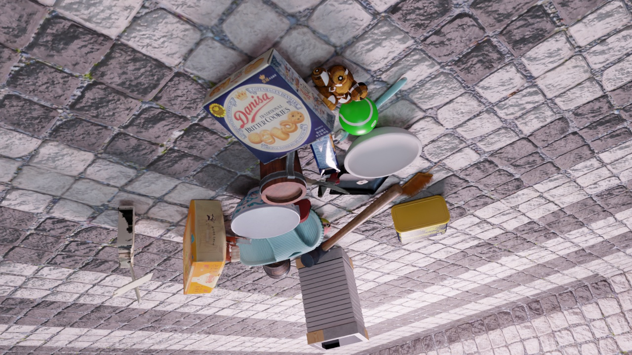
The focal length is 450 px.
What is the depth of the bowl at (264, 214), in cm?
96.2
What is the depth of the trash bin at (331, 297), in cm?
132.3
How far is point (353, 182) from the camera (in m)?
0.96
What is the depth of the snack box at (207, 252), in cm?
100.8
